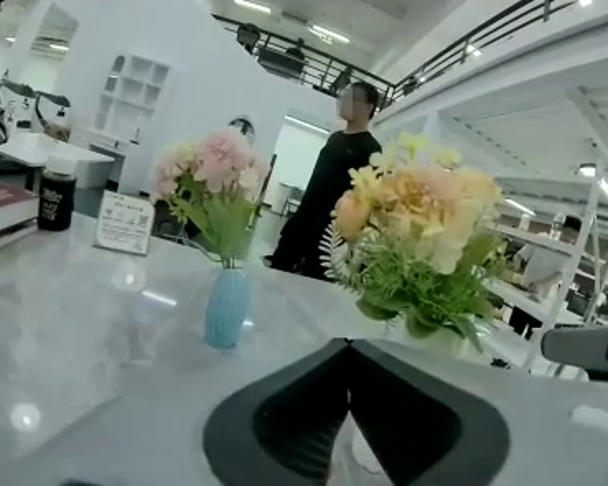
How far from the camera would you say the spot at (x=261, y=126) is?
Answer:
3.31 m
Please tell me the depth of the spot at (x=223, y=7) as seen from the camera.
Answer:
5.85 m
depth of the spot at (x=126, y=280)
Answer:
0.42 m
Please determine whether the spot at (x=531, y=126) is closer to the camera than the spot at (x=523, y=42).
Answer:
no
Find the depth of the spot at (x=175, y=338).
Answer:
0.34 m
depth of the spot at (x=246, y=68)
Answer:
3.06 m
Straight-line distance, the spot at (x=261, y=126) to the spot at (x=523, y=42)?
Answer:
3.21 m
